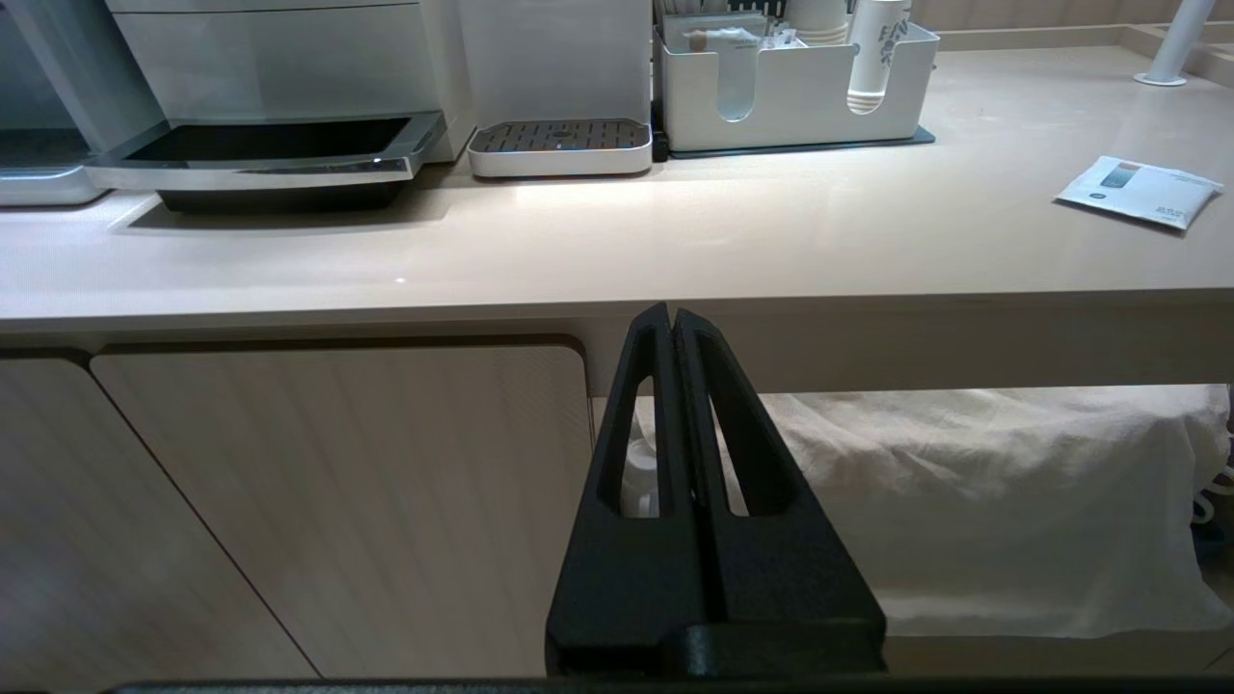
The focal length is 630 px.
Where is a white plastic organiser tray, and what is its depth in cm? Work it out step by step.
Location: (798, 114)
Edge pixels: (797, 48), (802, 143)
Size in pixels = √((802 - 797)² + (143 - 48)²) = 95 px
True size ≈ 9.5 cm
Distance = focal length · true size / size in pixels = 630 · 9.5 / 95 = 63.0 cm
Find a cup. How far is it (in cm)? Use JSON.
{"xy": [871, 78], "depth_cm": 64.8}
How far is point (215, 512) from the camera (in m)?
0.628
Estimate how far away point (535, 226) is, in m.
0.563
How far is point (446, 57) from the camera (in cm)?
62.5
